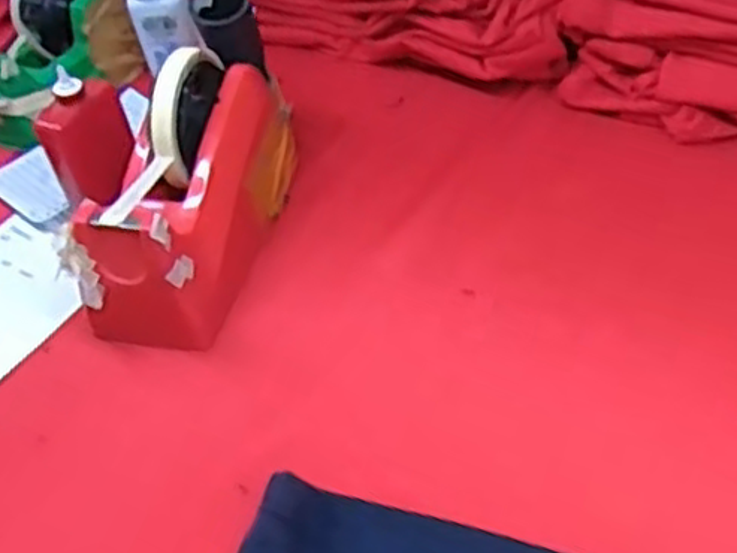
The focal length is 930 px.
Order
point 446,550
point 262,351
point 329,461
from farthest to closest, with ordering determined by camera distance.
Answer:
point 262,351 > point 329,461 > point 446,550

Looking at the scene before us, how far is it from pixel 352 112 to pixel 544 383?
29.4 cm

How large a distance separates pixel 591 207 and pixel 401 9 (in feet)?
0.719

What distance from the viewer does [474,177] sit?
0.666 meters

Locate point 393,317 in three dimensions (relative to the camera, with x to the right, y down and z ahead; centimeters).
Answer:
(1.6, 2.6, 58.5)

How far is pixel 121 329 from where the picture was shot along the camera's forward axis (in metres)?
0.571

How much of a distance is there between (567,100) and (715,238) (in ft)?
0.552

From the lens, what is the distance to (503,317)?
0.575 m

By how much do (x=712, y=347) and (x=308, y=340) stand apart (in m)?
0.245

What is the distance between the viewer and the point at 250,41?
640mm

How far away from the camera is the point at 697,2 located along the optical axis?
0.618m

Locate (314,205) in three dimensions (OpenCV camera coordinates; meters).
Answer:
(-0.037, -0.049, 0.656)

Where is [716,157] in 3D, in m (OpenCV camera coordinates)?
(0.249, -0.085, 0.644)

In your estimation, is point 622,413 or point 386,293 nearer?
point 622,413

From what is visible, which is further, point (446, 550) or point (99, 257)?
point (99, 257)

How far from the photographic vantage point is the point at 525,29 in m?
0.673

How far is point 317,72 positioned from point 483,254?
25.1cm

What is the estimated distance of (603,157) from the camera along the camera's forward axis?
2.165 ft

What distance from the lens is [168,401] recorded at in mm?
555

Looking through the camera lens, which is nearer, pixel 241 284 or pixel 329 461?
pixel 329 461

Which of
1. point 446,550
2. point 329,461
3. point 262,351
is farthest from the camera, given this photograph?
point 262,351

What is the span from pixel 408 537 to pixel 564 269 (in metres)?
0.217

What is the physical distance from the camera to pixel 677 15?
627 mm
